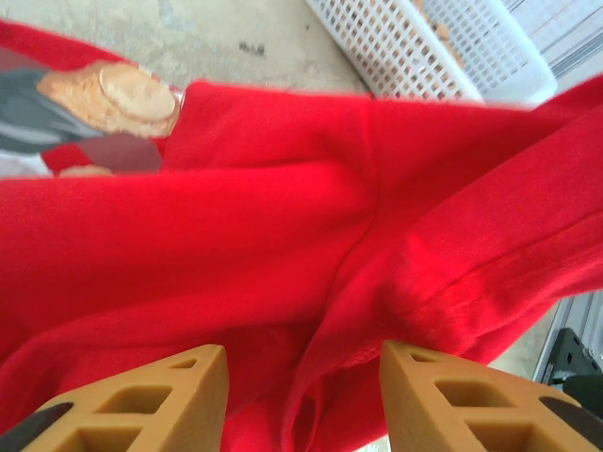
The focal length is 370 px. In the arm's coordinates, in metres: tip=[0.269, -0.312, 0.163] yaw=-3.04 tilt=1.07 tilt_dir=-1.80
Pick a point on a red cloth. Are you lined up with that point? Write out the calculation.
Red cloth: at (308, 230)
Spot straight below the gripper: (253, 371)
Gap right in the image ~ -0.002 m
Gap up in the image ~ 0.033 m
Image right, in the arm's axes = (cos(yaw), sin(yaw)) = (cos(-3.04), sin(-3.04)) = (-0.995, -0.101)
Image up, in the arm's axes = (-sin(yaw), cos(yaw)) = (0.101, -0.995)
Move = gap right * image right + gap up * image up = -0.002 * (-0.995, -0.101) + 0.033 * (0.101, -0.995) = (0.005, -0.033) m
Goal = tip + move = (0.269, -0.312) + (0.005, -0.033) = (0.274, -0.345) m
Length of the move = sqrt(0.005**2 + (-0.033)**2) = 0.033 m
Lined up (within 0.02 m)? 0.033 >= 0.02, so no
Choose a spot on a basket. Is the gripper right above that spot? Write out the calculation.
Basket: at (392, 46)
Spot straight below the gripper: (253, 371)
Gap right in the image ~ 0.148 m
Gap up in the image ~ 0.325 m
Image right, in the arm's axes = (cos(yaw), sin(yaw)) = (cos(-3.04), sin(-3.04)) = (-0.995, -0.101)
Image up, in the arm's axes = (-sin(yaw), cos(yaw)) = (0.101, -0.995)
Move = gap right * image right + gap up * image up = 0.148 * (-0.995, -0.101) + 0.325 * (0.101, -0.995) = (-0.114, -0.338) m
Goal = tip + move = (0.269, -0.312) + (-0.114, -0.338) = (0.155, -0.650) m
Length of the move = sqrt((-0.114)**2 + (-0.338)**2) = 0.357 m
Lined up (within 0.02 m)? 0.357 >= 0.02, so no
